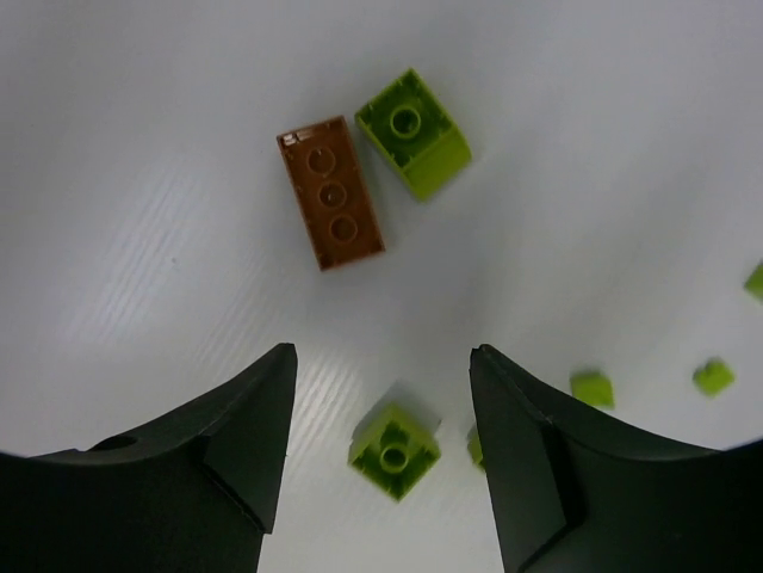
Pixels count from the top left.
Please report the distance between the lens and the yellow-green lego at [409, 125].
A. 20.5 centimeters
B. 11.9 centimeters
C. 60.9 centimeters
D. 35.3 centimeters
A
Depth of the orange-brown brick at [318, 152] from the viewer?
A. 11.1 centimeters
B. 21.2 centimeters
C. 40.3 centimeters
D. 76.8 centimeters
B
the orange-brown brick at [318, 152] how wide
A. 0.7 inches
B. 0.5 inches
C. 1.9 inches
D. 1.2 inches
D
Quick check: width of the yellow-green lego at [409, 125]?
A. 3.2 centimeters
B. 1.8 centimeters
A
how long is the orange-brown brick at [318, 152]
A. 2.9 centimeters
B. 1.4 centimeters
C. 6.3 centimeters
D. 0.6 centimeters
C
